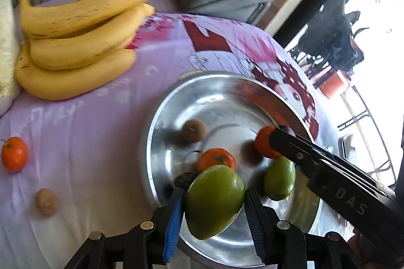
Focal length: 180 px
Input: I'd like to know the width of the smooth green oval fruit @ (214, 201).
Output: roughly 50 mm
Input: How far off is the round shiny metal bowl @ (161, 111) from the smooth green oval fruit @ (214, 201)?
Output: Just about 100 mm.
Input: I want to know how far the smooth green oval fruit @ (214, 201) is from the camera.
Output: Looks like 105 mm.
